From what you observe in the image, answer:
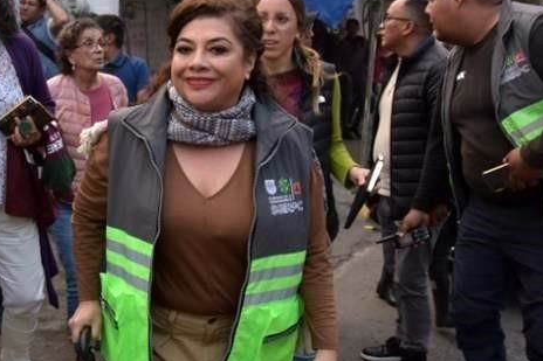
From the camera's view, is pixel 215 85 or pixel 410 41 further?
pixel 410 41

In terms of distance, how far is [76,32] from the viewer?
3938 mm

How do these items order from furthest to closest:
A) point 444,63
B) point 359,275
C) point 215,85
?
point 359,275
point 444,63
point 215,85

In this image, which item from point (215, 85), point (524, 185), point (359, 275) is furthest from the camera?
point (359, 275)

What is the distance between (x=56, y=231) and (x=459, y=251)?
2.11 meters

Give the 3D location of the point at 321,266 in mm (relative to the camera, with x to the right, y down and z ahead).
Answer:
(143, 256, 2245)

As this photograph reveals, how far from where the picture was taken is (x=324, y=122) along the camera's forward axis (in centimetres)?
347

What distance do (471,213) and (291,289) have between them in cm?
144

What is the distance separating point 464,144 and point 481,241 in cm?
41

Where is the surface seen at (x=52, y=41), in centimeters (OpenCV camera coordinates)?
(-162, -103, 536)

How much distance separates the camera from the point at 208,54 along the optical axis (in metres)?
2.00

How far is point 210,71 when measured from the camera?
1989 millimetres

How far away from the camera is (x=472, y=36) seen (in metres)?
3.16

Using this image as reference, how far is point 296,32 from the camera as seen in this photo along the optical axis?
3102mm

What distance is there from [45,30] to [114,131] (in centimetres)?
374

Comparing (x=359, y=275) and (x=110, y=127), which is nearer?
(x=110, y=127)

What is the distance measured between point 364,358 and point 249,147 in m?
2.61

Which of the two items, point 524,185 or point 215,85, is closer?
point 215,85

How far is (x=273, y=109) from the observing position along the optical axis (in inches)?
85.5

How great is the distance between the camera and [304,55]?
3.16 metres

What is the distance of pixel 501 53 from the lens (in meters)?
3.05

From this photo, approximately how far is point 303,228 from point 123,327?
567 millimetres

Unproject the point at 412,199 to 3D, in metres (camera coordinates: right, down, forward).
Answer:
(0.70, 0.09, 3.89)
